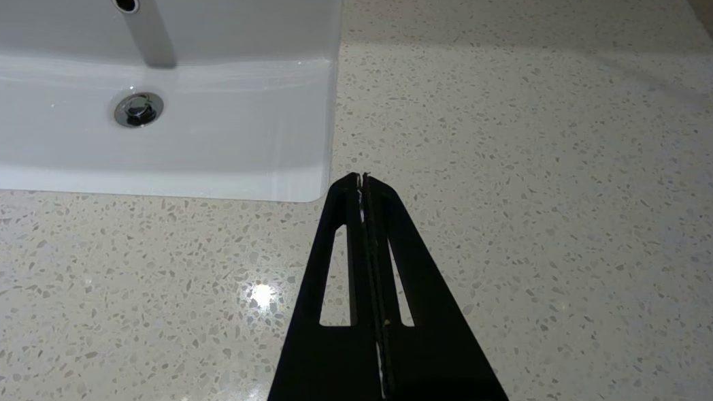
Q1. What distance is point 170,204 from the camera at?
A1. About 10 in.

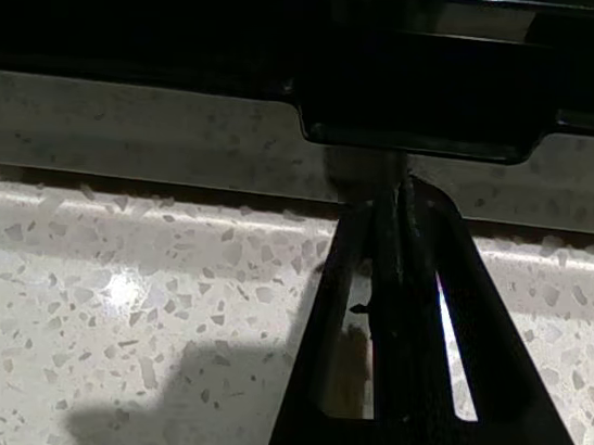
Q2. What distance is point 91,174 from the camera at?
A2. About 7 in.

